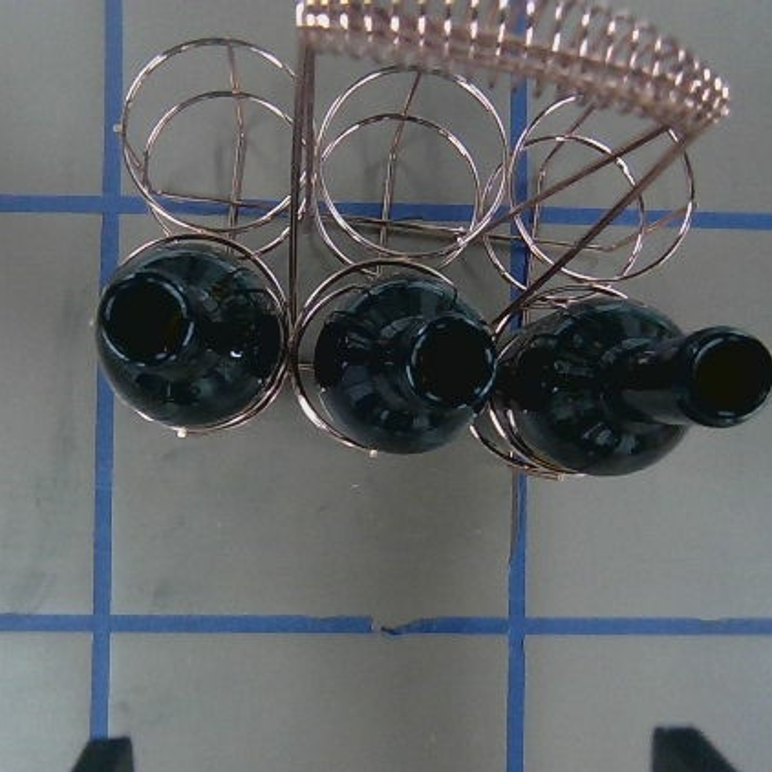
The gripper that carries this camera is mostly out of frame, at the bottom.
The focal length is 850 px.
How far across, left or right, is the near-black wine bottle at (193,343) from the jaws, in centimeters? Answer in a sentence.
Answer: Measured left/right from the fingertips, the near-black wine bottle at (193,343) sits 5 centimeters left.
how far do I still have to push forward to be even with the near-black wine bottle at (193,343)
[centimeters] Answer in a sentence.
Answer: The axial distance from the jaws to the near-black wine bottle at (193,343) is 8 centimeters.
